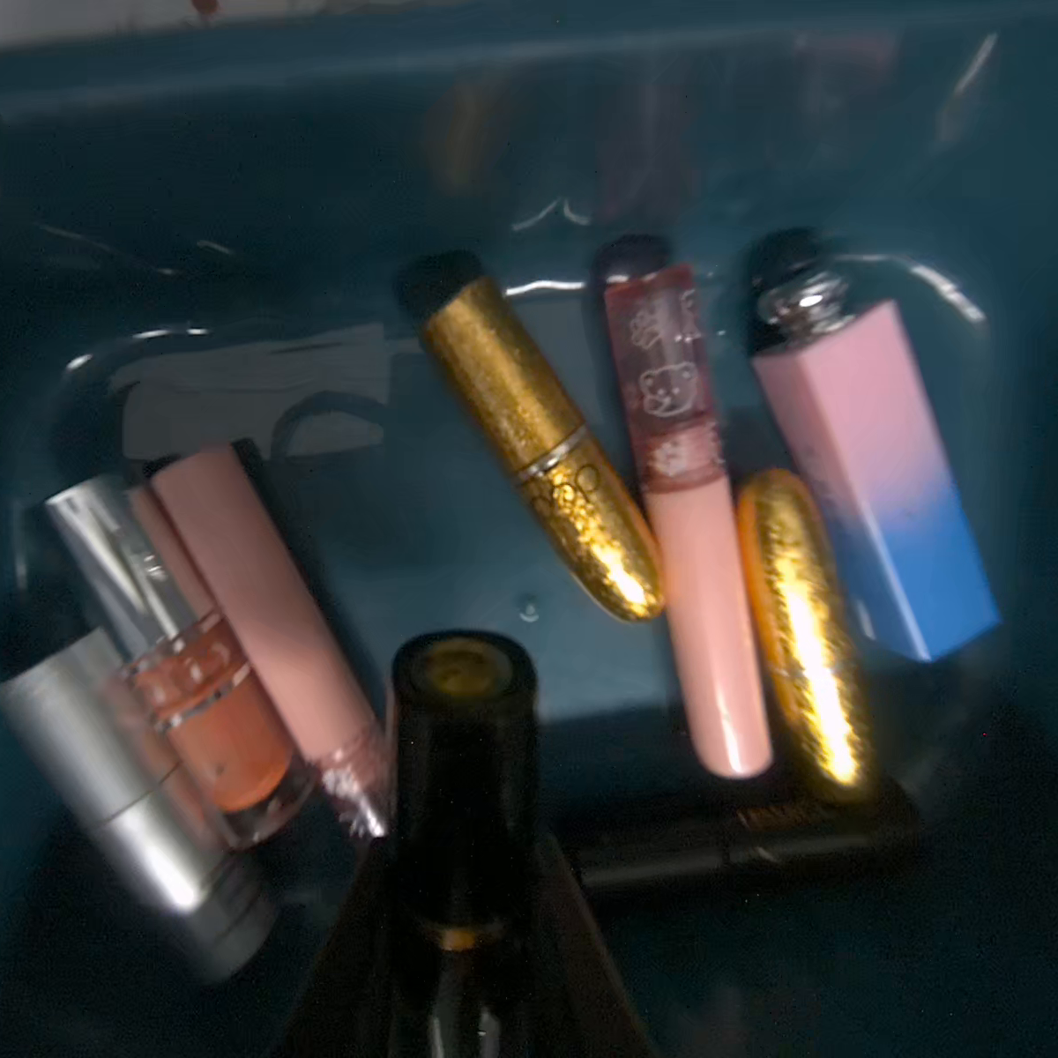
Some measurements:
End to end, the gold tube located at (809,651) spans about 74 millimeters.
The gold tube located at (809,651) has a depth from the camera of 124 millimeters.
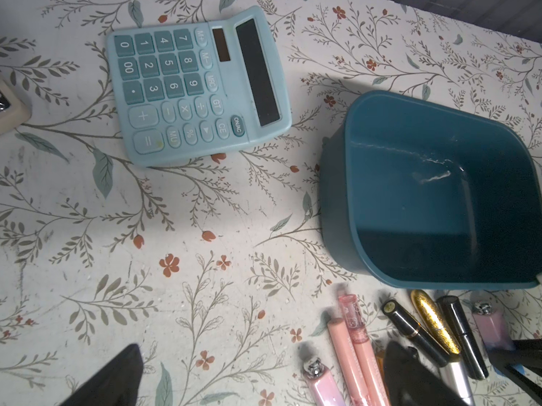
The calculator located at (199,79) has a depth from the camera of 219 millimeters.
